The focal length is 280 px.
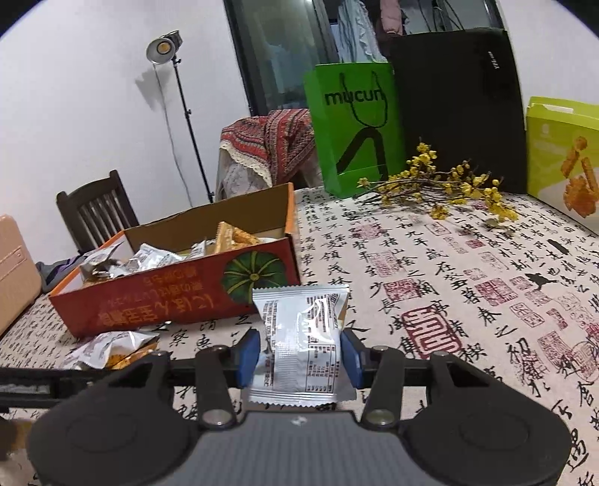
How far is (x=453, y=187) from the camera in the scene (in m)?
0.384

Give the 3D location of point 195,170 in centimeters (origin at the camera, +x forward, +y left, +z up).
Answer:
(164.7, 68.3, 65.2)

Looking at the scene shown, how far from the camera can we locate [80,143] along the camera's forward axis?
81.3cm

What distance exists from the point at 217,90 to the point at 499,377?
1980 mm

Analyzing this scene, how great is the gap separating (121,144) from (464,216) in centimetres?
151.6

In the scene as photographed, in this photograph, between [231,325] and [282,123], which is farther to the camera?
[282,123]

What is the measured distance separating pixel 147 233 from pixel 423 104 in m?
0.571

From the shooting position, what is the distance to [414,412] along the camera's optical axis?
138 mm

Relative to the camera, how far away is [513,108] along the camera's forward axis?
321 millimetres

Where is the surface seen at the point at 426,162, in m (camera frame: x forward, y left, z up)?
(0.328, -0.169, 0.145)

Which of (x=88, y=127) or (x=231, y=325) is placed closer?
(x=231, y=325)

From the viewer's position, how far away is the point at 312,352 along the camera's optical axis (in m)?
0.130

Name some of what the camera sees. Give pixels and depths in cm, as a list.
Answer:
- worktop (467, 280): 23.3 cm
- silver snack packet (301, 337): 13.7 cm
- orange cardboard box (169, 299): 25.0 cm

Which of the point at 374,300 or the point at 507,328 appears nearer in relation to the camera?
the point at 507,328

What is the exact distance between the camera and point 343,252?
0.337 meters

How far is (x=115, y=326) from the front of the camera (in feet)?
0.879

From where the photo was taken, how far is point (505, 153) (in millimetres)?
376

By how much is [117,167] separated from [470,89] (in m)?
1.428
